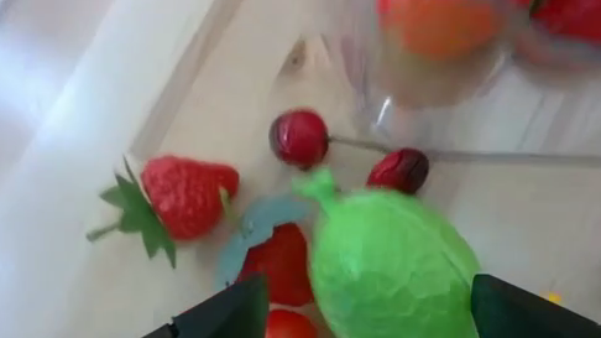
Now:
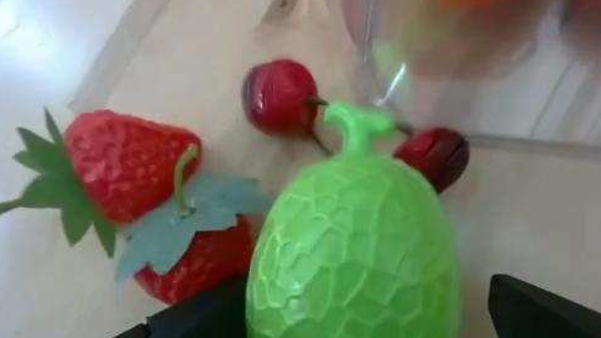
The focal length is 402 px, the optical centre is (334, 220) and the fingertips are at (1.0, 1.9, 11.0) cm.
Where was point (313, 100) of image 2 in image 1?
[325, 139]
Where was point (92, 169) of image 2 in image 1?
[165, 200]
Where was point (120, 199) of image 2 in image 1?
[187, 221]
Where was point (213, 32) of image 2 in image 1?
[240, 88]
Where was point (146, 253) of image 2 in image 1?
[223, 260]
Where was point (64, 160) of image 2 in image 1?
[142, 195]
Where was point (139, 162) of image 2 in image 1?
[198, 193]
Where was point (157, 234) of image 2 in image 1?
[227, 246]
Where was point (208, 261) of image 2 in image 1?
[270, 266]
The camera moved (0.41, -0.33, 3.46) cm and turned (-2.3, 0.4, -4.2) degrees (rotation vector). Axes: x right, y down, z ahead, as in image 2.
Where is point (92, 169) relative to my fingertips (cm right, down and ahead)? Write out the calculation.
Match in image 1: (165, 200)
Lens distortion: small
With the camera's turn undone = (165, 200) rotated by (2.3, -0.4, 4.2) degrees = (164, 171)
Disparity in x = 164 - 92 = 72 px
Pixels from centre = 164 - 334 = -170 px
Depth = (focal length * move right - pixels from centre * move ahead) / disparity = (402 * 0.41 - (-170) * 3.46) / 72 = (164.82 - (-588.2)) / 72 = 753.02 / 72 = 10.5 cm
Right of the camera = (x - centre x) * depth / focal length = (92 - 334) * 10.5 / 402 = -6.3 cm
Down from the camera = (y - centre y) * depth / focal length = (169 - 220) * 10.5 / 402 = -1.3 cm
Offset = (right, down, depth) - fingertips = (-6.3, -1.3, 10.5) - (1.0, 1.9, 11.0) = (-7.3, -3.2, -0.5) cm
Between the fingers? no
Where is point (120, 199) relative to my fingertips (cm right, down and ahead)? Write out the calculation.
Match in image 1: (187, 221)
Lens distortion: small
With the camera's turn undone = (187, 221) rotated by (2.3, -0.4, 4.2) degrees = (185, 194)
Disparity in x = 185 - 120 = 65 px
Pixels from centre = 185 - 334 = -149 px
Depth = (focal length * move right - pixels from centre * move ahead) / disparity = (402 * 0.41 - (-149) * 3.46) / 65 = (164.82 - (-515.54)) / 65 = 680.36 / 65 = 10.5 cm
Right of the camera = (x - centre x) * depth / focal length = (120 - 334) * 10.5 / 402 = -5.6 cm
Down from the camera = (y - centre y) * depth / focal length = (199 - 220) * 10.5 / 402 = -0.5 cm
Offset = (right, down, depth) - fingertips = (-5.6, -0.5, 10.5) - (1.0, 1.9, 11.0) = (-6.6, -2.4, -0.5) cm
Between the fingers? no
